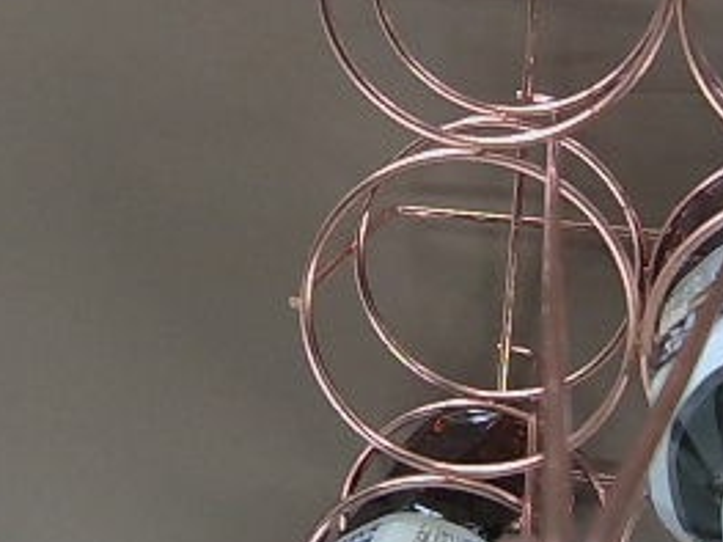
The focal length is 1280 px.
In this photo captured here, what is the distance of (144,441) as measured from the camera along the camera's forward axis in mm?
477

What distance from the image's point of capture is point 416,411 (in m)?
0.443

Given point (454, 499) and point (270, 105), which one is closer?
point (454, 499)

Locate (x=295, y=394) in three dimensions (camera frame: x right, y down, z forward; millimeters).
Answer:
(-24, 44, 464)

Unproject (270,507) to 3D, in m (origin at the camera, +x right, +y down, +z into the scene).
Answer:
(-0.033, 0.086, 0.473)

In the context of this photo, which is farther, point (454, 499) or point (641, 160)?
point (641, 160)

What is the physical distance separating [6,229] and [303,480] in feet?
0.467

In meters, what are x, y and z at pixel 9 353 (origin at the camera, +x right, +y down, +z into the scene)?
(-0.131, 0.030, 0.481)

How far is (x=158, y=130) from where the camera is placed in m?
0.457

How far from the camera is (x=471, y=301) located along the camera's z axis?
0.447 meters

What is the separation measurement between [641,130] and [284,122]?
123 millimetres

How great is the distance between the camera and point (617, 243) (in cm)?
42.8

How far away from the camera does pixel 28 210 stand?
1.542ft

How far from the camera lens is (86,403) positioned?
479 mm

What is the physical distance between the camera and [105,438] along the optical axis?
480 millimetres

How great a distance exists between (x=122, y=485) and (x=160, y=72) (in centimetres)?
15.3

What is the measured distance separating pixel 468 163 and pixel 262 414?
11.8cm

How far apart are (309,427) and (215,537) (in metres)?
0.056

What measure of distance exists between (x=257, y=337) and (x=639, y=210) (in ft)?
0.467

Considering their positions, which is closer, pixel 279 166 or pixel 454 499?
pixel 454 499

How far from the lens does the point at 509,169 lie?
435 millimetres
